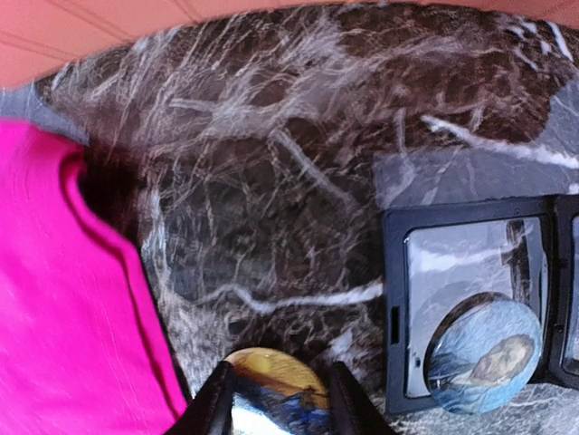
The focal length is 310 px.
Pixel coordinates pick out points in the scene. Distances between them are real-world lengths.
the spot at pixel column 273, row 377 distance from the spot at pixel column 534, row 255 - 10 centimetres
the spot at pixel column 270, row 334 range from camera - 10 centimetres
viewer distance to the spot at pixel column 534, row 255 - 9 centimetres
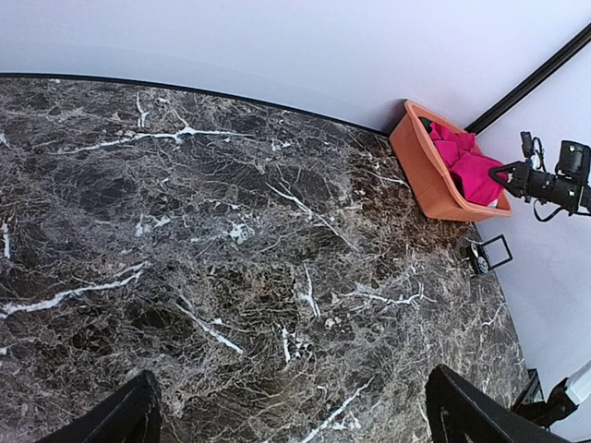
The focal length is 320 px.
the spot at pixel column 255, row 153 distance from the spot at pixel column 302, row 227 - 13 centimetres
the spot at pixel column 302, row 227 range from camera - 43 centimetres
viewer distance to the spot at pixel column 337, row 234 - 46 centimetres
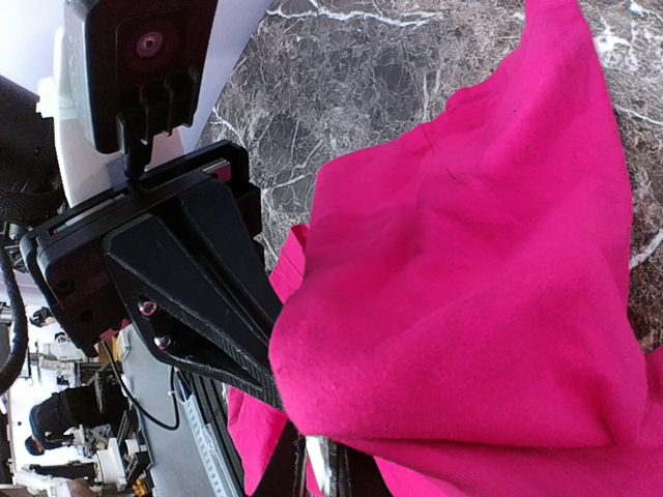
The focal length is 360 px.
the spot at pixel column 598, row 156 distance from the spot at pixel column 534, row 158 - 3 centimetres
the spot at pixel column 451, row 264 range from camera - 10 centimetres
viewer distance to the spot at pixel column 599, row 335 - 8 centimetres
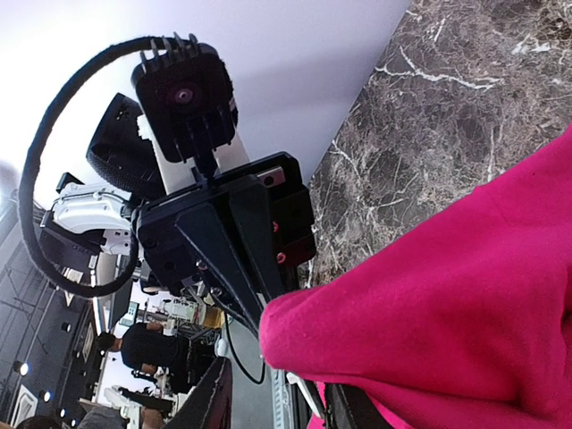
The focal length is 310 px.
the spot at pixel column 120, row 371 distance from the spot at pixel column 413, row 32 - 351 centimetres
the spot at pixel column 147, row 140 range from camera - 20 centimetres
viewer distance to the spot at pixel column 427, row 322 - 8 centimetres
